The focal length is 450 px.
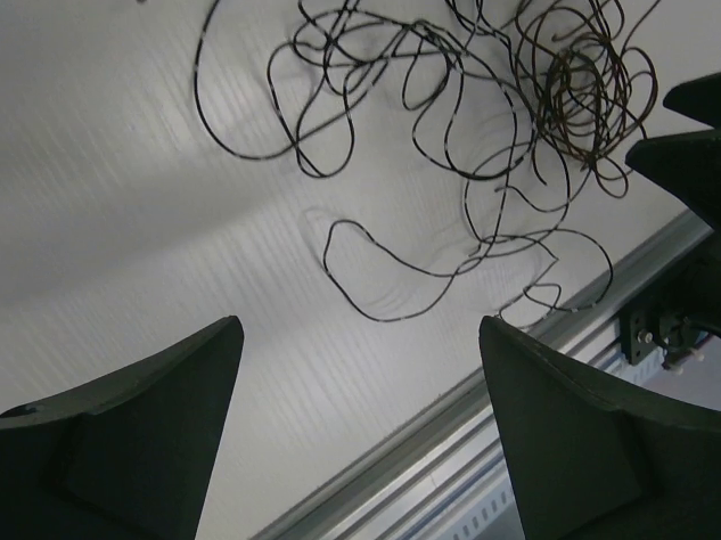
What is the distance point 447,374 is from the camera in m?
0.312

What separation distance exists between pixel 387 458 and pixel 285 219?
0.620 ft

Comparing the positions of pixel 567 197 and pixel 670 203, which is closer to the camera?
pixel 567 197

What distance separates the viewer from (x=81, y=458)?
0.221 feet

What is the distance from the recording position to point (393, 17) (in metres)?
0.217

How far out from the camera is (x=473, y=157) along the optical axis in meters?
0.266

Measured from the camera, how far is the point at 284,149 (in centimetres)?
21.1

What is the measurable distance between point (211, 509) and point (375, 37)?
0.876 ft

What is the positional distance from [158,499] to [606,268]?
1.238 feet

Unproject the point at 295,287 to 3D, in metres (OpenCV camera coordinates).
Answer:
(-0.034, 0.009, 0.235)

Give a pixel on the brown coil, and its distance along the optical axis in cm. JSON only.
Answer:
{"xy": [583, 87], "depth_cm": 29.3}

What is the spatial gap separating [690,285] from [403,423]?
1.041ft

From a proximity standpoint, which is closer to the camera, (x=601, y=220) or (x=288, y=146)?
(x=288, y=146)

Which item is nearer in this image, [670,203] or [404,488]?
[404,488]

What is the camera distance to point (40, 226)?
0.174 metres

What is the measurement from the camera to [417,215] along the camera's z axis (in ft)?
0.851

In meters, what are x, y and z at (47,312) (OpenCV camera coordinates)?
(-0.129, 0.018, 0.183)

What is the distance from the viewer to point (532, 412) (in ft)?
0.344
